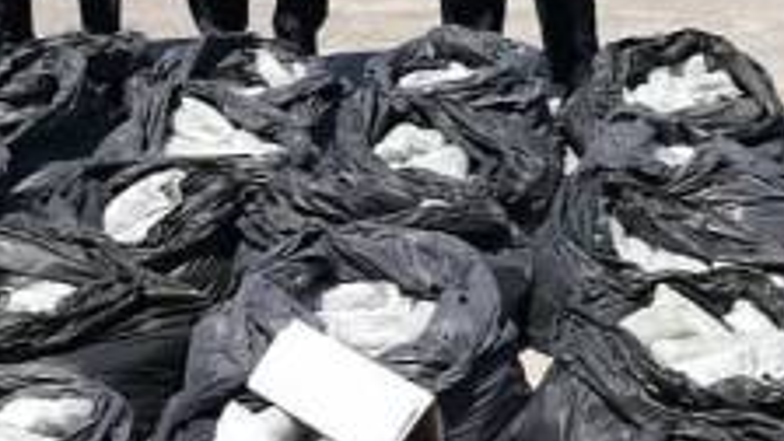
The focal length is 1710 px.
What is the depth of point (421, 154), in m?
4.46
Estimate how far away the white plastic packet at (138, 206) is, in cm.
405.1
